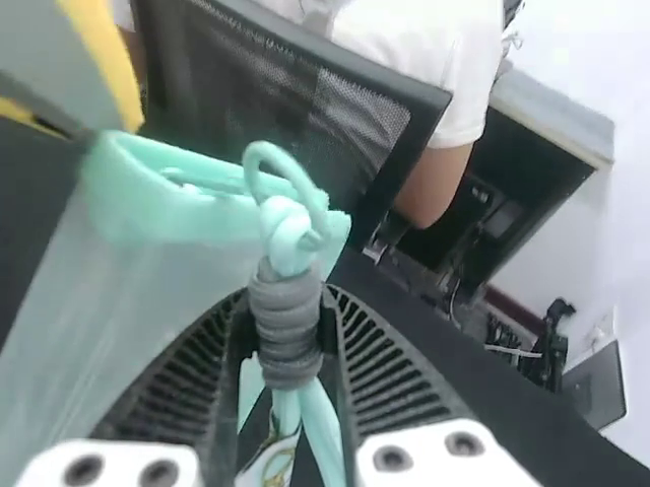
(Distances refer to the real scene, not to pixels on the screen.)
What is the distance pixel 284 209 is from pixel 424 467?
68mm

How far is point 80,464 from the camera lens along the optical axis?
0.240ft

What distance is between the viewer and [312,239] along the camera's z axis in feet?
0.370

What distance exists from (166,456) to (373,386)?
0.132ft

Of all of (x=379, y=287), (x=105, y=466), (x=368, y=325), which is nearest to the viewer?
(x=105, y=466)

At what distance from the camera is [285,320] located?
116mm

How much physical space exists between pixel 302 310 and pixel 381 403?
35mm

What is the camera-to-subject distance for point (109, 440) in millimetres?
78

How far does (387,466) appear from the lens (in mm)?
77

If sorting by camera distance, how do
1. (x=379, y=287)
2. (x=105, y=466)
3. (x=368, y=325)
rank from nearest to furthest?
(x=105, y=466), (x=368, y=325), (x=379, y=287)

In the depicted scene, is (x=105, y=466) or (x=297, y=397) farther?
(x=297, y=397)

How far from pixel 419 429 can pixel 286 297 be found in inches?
1.83

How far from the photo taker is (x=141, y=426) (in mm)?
84

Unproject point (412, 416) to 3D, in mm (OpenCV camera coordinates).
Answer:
(15, 33, 88)

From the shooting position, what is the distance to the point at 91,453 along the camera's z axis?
0.074 m

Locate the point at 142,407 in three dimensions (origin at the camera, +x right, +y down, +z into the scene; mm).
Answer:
(-36, 31, 87)

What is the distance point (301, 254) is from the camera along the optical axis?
0.114 metres

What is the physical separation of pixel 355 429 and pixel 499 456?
0.025 metres

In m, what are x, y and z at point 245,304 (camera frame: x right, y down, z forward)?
(-0.024, 0.016, 0.122)

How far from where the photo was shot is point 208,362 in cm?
10.2

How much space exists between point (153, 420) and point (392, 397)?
0.046 m

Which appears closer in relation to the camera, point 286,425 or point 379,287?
point 286,425
